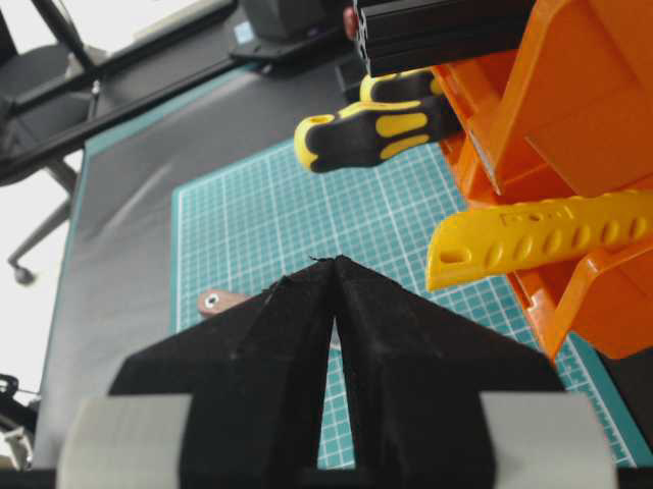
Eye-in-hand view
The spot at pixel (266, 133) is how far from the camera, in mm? 669 millimetres
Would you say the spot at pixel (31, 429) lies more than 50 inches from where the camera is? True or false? False
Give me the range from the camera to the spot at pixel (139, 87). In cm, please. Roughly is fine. 85 centimetres
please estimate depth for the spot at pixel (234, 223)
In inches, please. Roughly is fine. 24 inches
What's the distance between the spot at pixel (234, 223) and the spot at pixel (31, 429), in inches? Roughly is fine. 9 inches
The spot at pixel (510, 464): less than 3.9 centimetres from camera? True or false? False
